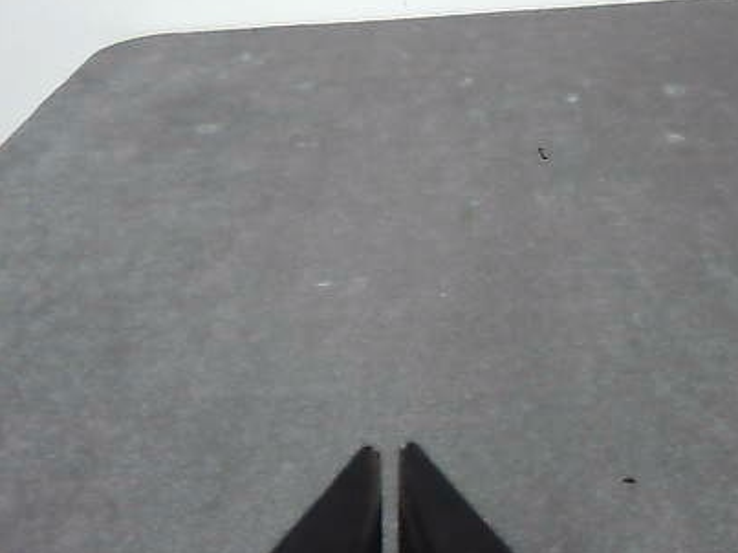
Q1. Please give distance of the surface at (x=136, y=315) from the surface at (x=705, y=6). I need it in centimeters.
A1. approximately 53.6 centimeters

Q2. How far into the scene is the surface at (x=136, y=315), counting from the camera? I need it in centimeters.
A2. approximately 37.3 centimeters

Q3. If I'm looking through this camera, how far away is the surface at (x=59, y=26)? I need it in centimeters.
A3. approximately 72.2 centimeters

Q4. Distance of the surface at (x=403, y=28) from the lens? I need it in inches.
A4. approximately 27.4 inches

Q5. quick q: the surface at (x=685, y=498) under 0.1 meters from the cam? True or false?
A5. false

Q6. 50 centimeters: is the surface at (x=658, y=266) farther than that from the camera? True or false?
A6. false

